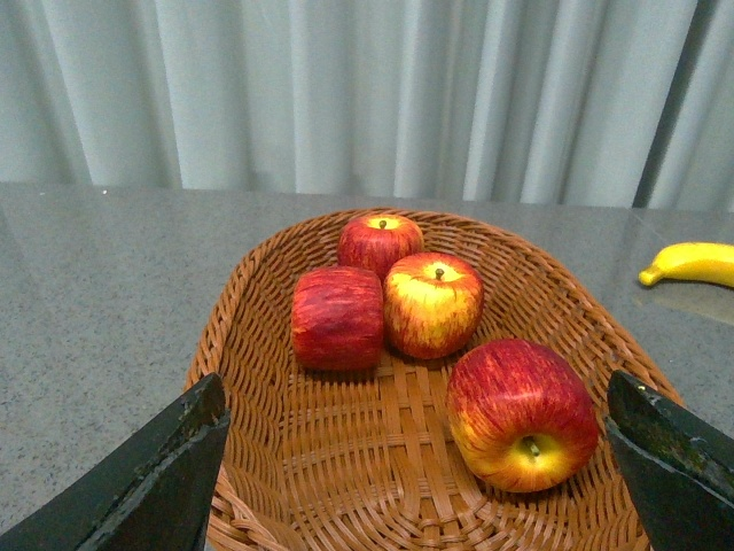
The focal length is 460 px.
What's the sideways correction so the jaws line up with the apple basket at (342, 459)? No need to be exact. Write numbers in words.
two centimetres to the left
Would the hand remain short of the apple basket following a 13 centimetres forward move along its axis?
no
